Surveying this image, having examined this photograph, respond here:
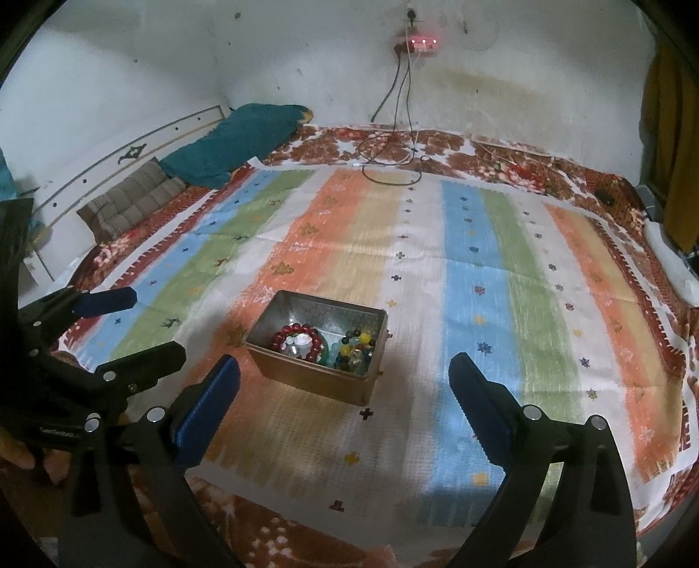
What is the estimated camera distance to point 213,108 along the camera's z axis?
994mm

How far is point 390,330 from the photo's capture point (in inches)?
14.14

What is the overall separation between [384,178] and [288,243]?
0.374m

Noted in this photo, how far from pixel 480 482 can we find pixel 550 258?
0.476 metres

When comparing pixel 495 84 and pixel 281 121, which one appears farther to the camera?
pixel 281 121

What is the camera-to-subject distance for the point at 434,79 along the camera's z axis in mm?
776

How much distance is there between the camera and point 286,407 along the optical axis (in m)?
0.277

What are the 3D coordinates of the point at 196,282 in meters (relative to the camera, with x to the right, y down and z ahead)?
(-0.280, -0.007, 0.439)

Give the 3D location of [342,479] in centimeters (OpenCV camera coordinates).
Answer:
(-0.6, 18.7, 21.1)

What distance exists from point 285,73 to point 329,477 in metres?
1.361

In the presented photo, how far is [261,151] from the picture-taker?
880mm

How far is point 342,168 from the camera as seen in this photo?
0.781 m

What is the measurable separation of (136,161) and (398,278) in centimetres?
104.8

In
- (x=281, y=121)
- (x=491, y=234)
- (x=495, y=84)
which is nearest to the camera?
(x=491, y=234)

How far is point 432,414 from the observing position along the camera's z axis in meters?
0.262

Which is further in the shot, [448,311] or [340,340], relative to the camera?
[448,311]

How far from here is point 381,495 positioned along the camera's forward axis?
0.197m

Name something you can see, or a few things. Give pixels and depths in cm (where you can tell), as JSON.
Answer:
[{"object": "red bead bracelet", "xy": [302, 340]}, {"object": "open metal tin", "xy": [313, 381], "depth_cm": 27.0}, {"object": "striped cushion", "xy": [134, 200], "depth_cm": 64.1}]
